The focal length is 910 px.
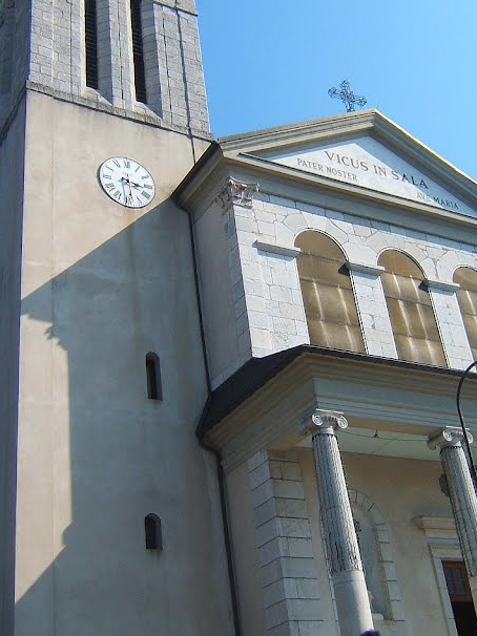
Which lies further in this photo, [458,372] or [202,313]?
[202,313]

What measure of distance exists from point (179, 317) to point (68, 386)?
3.36 meters

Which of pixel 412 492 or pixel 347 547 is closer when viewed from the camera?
pixel 347 547

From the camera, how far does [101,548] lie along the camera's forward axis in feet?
56.4

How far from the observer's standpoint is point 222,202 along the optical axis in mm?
20638

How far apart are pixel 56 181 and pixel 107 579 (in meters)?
8.96

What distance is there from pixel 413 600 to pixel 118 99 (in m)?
14.0

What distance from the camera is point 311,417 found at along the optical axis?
53.0 feet

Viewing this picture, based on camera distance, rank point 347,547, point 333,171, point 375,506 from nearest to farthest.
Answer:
1. point 347,547
2. point 375,506
3. point 333,171

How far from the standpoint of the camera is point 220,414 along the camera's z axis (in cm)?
1839

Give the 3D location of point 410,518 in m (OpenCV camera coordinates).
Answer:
(3.46, 4.03, 18.95)

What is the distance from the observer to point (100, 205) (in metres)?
21.0

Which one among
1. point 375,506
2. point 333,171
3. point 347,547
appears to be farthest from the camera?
point 333,171

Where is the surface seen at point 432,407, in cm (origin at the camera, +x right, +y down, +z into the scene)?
(370, 170, 1775)

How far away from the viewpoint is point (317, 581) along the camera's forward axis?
16.5 m

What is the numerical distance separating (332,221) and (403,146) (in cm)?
433

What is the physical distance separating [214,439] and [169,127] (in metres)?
8.82

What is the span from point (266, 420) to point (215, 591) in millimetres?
3448

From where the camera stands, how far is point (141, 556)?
692 inches

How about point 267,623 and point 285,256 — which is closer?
point 267,623

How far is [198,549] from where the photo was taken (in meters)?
18.2

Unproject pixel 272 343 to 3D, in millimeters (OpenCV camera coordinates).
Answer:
(702, 517, 18968)

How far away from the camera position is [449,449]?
1749cm
